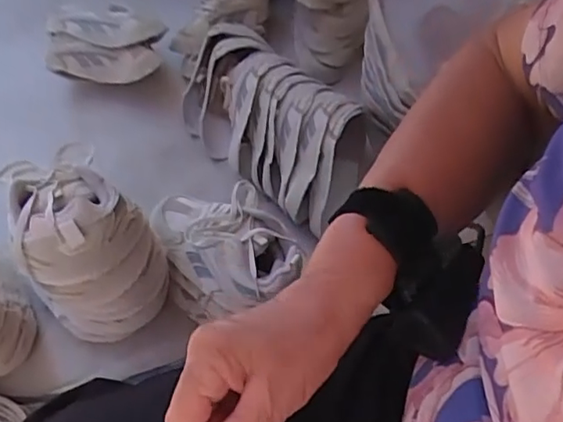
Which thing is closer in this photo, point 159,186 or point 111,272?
point 111,272

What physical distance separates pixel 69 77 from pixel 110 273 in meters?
0.599

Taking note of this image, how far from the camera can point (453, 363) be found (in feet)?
1.020

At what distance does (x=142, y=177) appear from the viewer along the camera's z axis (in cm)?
114.2

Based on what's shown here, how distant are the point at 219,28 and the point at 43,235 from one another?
658mm

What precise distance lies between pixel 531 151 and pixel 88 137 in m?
0.911

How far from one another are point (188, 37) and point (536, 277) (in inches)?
40.25

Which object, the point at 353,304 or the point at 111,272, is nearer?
the point at 353,304

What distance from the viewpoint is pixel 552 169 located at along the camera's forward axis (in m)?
0.236

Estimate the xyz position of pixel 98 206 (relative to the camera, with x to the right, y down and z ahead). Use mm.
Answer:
(-190, -4, 604)

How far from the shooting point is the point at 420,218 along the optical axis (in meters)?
0.323

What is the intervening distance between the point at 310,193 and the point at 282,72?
0.785ft

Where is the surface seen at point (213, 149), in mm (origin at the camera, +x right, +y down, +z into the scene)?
(-124, -111, 1047)

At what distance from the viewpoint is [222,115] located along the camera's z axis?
1.061 metres

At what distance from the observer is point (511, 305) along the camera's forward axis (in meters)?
0.235

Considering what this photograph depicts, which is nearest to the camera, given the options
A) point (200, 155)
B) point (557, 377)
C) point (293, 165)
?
point (557, 377)

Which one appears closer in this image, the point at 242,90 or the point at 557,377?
the point at 557,377

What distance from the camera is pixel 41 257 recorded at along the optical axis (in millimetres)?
589

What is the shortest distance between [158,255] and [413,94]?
0.437m

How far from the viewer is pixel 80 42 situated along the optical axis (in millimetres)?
1093

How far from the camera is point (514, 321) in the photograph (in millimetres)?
231

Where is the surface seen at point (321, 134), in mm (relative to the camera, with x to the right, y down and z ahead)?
(64, -121, 915)

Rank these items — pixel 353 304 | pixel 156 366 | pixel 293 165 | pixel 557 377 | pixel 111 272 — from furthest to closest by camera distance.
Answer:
pixel 293 165
pixel 156 366
pixel 111 272
pixel 353 304
pixel 557 377
